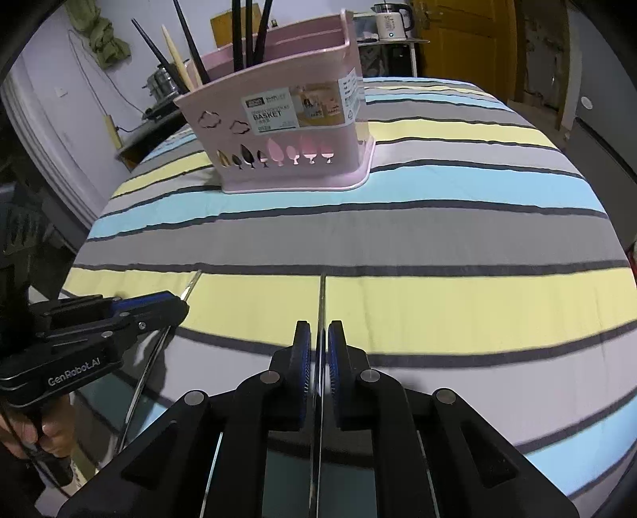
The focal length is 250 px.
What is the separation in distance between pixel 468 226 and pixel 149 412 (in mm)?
250

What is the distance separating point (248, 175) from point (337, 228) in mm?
102

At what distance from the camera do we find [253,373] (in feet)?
0.403

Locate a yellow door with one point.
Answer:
(470, 40)

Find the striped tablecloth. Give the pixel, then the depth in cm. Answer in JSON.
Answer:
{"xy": [438, 235], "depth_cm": 14.1}

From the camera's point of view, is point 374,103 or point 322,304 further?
point 374,103

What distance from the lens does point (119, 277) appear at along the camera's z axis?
202mm

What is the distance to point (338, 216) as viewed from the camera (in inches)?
6.68

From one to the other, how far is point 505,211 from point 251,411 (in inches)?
7.44

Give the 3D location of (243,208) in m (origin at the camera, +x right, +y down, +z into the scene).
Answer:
(-0.063, -0.050, 0.200)

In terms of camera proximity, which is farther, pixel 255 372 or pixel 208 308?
pixel 208 308

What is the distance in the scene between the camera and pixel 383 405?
0.206ft

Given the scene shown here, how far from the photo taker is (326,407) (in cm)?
10.5

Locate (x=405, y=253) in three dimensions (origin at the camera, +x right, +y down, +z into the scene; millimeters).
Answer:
(53, -9, 141)

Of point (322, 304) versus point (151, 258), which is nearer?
point (322, 304)

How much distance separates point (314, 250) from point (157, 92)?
1.478 metres

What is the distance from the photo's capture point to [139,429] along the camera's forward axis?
110 mm

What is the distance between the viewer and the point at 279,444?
98mm

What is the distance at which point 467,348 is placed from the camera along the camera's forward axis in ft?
0.336
